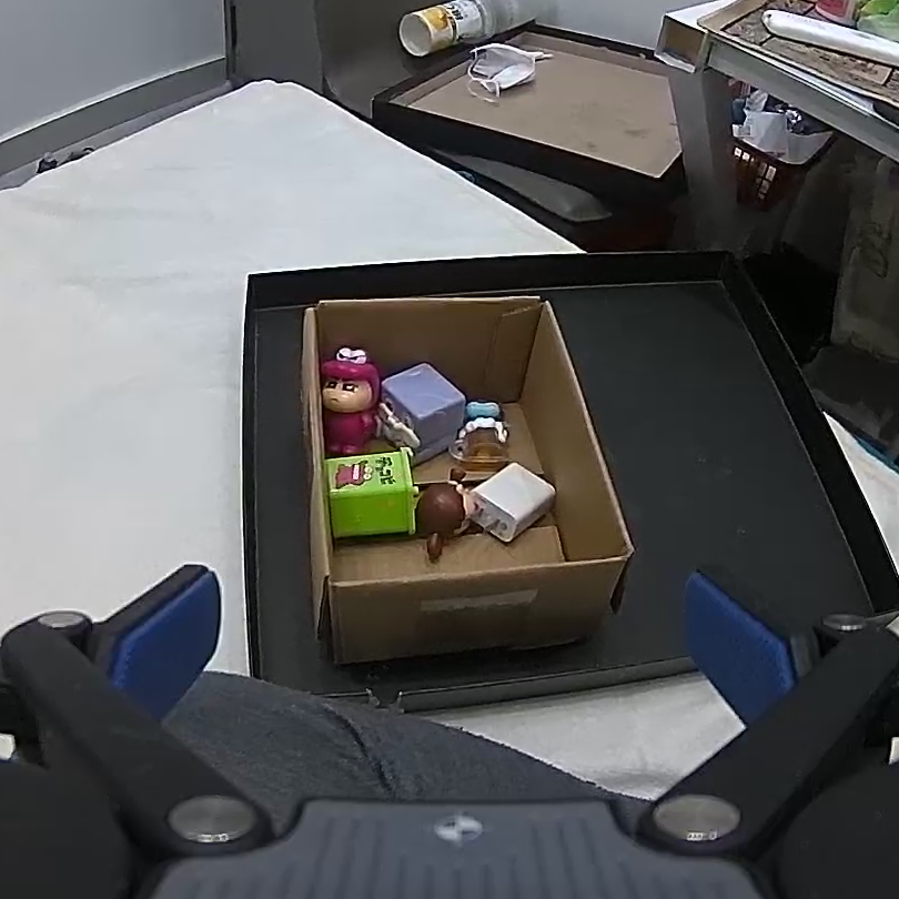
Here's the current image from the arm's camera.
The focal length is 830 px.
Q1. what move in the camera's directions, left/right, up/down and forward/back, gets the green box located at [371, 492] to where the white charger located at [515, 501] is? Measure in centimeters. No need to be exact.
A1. right by 8 cm / down by 1 cm / forward by 3 cm

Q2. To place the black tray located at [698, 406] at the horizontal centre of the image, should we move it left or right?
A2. left

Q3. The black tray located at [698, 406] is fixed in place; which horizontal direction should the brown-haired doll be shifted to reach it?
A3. right

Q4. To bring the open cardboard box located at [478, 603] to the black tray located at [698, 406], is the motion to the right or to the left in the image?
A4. right

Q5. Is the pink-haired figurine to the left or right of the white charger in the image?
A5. left

